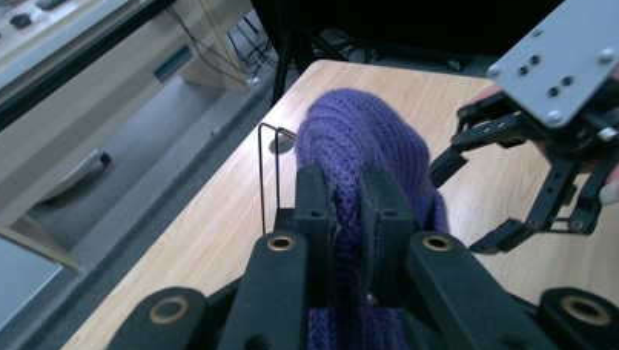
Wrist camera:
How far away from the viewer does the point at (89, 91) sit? around 1.22 m
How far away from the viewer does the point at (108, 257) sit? around 1.35 m
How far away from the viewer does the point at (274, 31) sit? around 1.74 m
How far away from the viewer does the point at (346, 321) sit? around 0.09 m
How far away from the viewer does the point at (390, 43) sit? around 1.60 m
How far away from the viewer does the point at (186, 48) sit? around 1.48 m
